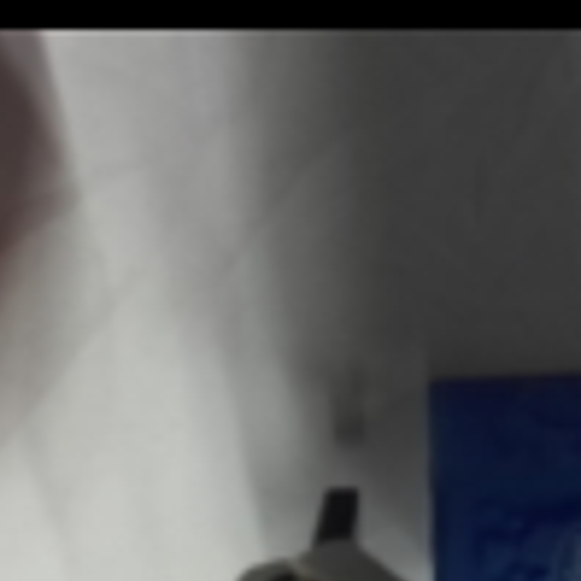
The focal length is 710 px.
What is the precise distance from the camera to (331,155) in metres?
0.16

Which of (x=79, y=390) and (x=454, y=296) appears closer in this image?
(x=454, y=296)

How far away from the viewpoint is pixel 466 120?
0.499ft

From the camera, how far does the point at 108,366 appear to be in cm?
17.6

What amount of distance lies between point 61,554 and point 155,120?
11.1 cm

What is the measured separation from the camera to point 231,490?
176 mm

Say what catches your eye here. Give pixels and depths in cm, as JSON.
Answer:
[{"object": "blue cube", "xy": [572, 531], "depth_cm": 11.6}]

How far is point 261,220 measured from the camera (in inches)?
6.43

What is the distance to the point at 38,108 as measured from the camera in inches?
6.63

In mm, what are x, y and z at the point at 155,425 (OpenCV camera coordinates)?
(-32, 33, 176)

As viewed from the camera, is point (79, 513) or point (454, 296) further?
point (79, 513)

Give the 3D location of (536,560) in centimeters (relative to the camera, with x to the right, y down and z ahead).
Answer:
(4.3, 4.8, 11.6)

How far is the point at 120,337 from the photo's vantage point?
0.571 ft

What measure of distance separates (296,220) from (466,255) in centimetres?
3.8

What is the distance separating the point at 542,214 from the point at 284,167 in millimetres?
57

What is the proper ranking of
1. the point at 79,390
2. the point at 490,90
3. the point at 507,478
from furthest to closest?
1. the point at 79,390
2. the point at 490,90
3. the point at 507,478

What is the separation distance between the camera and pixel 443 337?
0.16 metres

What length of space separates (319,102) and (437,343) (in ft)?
0.19
